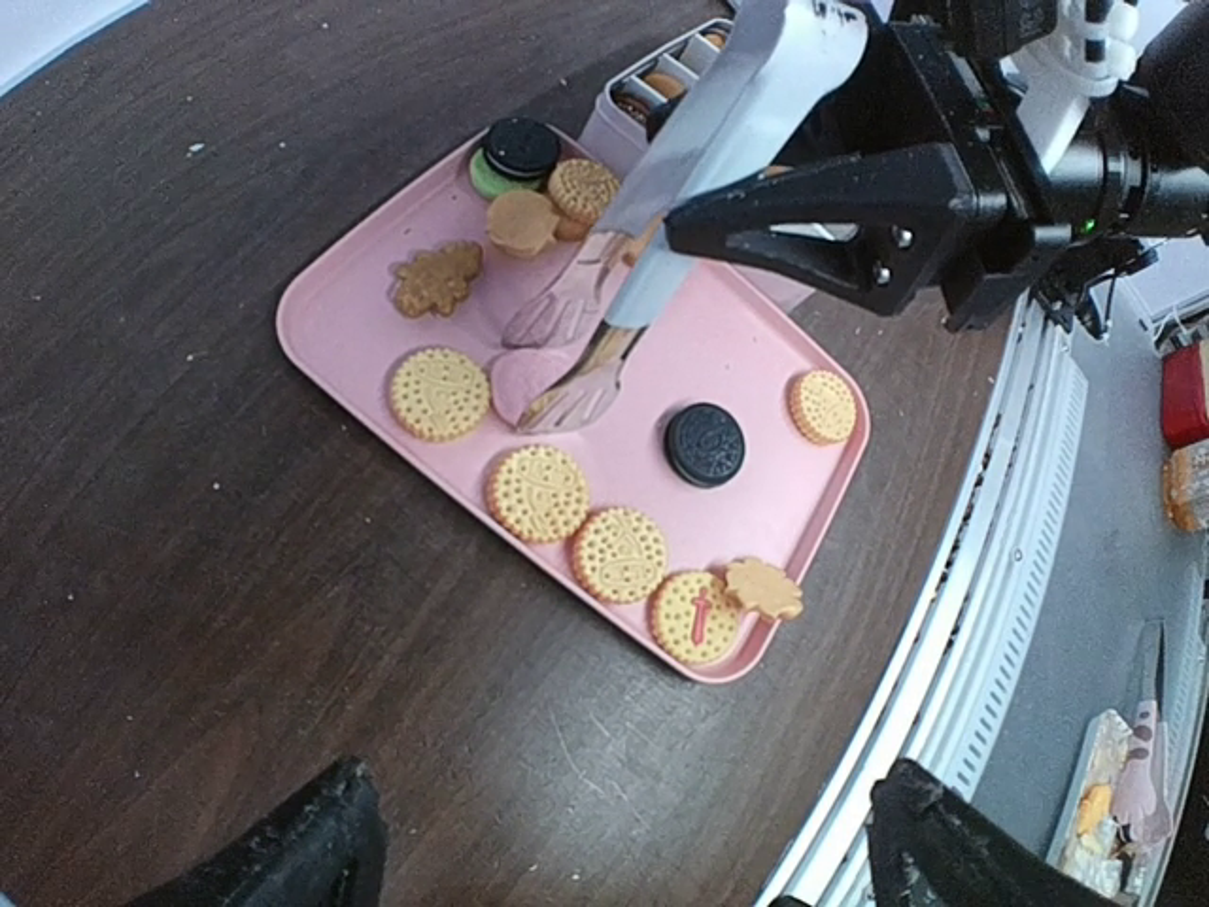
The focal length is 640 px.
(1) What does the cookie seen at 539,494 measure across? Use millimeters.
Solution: 49 millimeters.
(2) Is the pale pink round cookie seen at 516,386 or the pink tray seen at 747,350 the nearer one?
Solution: The pale pink round cookie.
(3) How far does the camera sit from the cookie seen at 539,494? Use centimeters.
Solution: 29.8 centimeters.
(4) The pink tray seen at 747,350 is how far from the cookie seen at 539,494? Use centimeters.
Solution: 16.5 centimeters.
